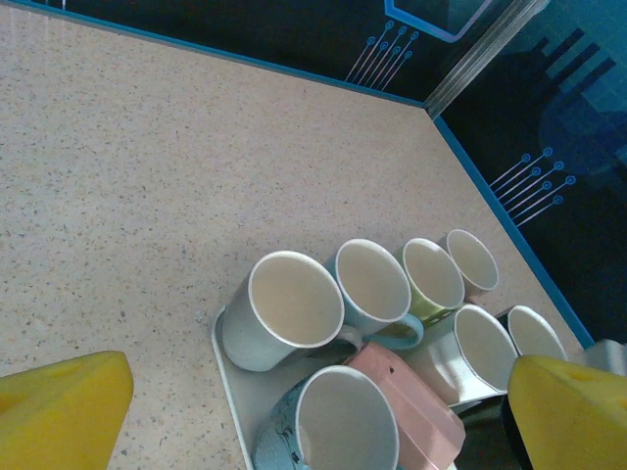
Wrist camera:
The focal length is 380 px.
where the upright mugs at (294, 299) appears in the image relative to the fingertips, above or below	above
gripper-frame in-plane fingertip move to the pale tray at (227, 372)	left 0.08 meters; down 0.19 meters
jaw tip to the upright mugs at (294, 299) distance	0.23 meters
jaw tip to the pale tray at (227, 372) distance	0.27 meters
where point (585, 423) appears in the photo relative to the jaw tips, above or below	below
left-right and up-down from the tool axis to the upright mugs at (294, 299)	left 0.02 meters; down 0.12 meters
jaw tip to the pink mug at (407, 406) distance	0.25 meters
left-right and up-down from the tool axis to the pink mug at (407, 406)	right 0.07 meters; down 0.19 meters
